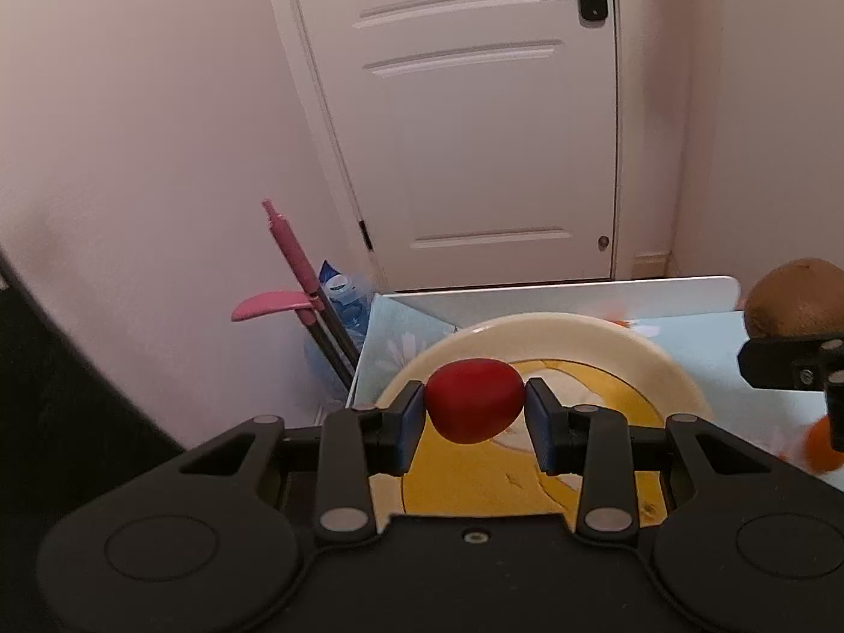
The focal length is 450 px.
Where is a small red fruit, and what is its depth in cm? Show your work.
Pixel: (474, 400)
Edges: (463, 359), (489, 439)
Span in the image = √((489 − 463)² + (439 − 359)²) = 84 px
Physical span ≈ 2.8 cm
Distance from the camera = focal length × physical span ÷ span in the image = 450 × 2.8 ÷ 84 = 15.0 cm
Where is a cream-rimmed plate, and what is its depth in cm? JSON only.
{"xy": [601, 333], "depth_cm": 28.5}
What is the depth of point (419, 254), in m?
1.437
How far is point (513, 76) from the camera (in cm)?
102.6
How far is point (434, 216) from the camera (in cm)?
133.4
